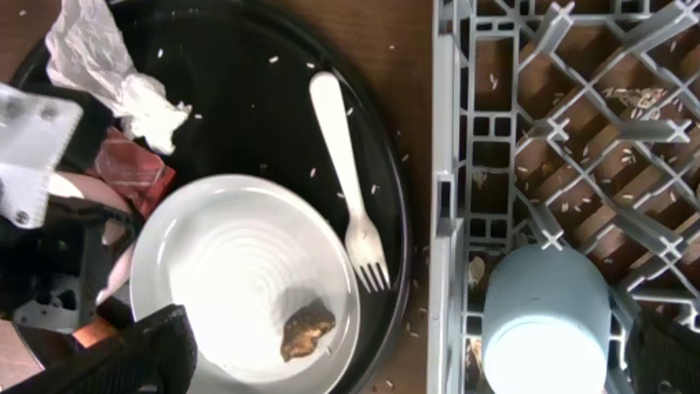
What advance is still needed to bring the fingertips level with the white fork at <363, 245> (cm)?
18.9 cm from the fingertips.

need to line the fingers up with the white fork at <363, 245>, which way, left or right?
I'd say left.

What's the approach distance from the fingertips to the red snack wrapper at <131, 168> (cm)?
24.3 cm.

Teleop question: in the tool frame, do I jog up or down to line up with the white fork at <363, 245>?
To aim directly at the white fork at <363, 245>, the end effector must shift, in its own frame, down.

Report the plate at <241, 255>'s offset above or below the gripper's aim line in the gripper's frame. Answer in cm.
The TCP, moving up or down in the end effector's frame to center on the plate at <241, 255>, needs to go 13.4 cm down.

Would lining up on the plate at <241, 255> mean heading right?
no

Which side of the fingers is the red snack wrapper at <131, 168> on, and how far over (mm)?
217 mm left to line up with the red snack wrapper at <131, 168>.

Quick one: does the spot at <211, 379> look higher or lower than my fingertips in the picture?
In the picture, the spot at <211, 379> appears lower than the fingertips.

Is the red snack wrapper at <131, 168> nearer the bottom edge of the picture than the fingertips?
No.

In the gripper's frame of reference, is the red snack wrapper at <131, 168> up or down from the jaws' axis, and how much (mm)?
The gripper's vertical error to the red snack wrapper at <131, 168>, expressed in its own frame, is 75 mm down.

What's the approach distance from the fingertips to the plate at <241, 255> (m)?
It's 0.212 m.

